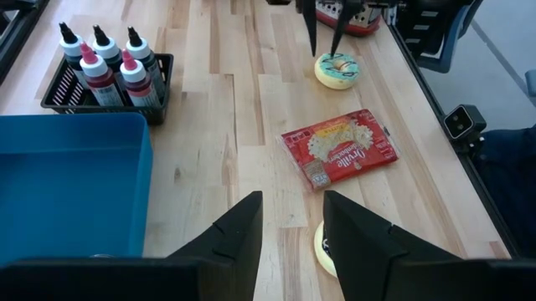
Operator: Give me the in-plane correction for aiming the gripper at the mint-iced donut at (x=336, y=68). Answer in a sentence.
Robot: The end effector points straight at the mint-iced donut at (x=336, y=68) after shifting 107 millimeters right and 32 millimeters up.
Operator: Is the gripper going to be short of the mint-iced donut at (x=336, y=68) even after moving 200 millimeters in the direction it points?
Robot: yes
